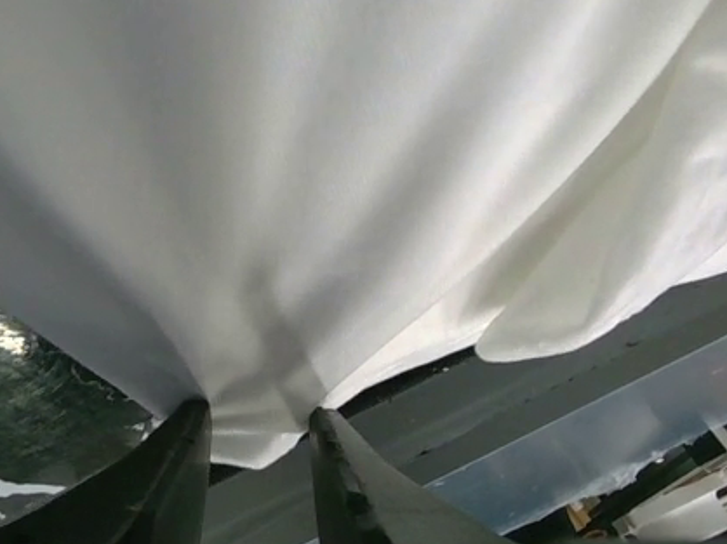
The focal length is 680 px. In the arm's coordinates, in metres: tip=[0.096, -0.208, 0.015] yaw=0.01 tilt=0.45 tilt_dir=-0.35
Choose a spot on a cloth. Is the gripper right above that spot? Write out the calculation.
Cloth: pixel (279, 157)
Spot straight below the gripper: (254, 417)
Offset right in the picture ≈ 0.004 m
Offset up in the picture ≈ 0.076 m
Picture right, in the arm's axes = (cos(yaw), sin(yaw)) = (cos(0.01), sin(0.01)) = (1.000, 0.010)
Picture up, in the arm's axes = (-sin(yaw), cos(yaw)) = (-0.010, 1.000)
Move = offset right * picture right + offset up * picture up = 0.004 * (1.000, 0.010) + 0.076 * (-0.010, 1.000) = (0.003, 0.076) m
New position = tip + move = (0.096, -0.208) + (0.003, 0.076) = (0.099, -0.132) m
Length of the move = sqrt(0.003^2 + 0.076^2) = 0.076 m
Lined up (within 0.02 m)? 0.076 >= 0.02, so no
